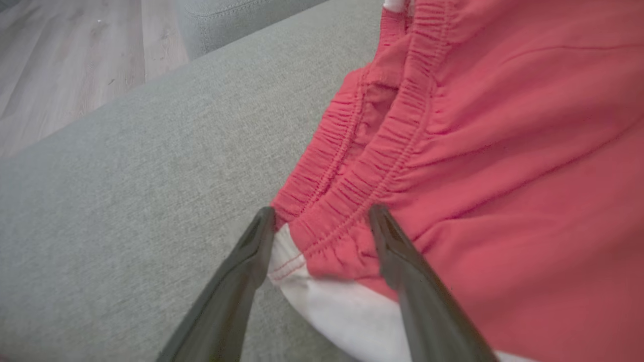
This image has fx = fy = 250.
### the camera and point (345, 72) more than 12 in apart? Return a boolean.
False

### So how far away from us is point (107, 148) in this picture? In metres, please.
Approximately 0.168 m.

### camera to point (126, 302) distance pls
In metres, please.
It's about 0.107 m away.

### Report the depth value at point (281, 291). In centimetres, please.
Point (281, 291) sits about 9.8 cm away.

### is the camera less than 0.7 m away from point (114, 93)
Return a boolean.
False

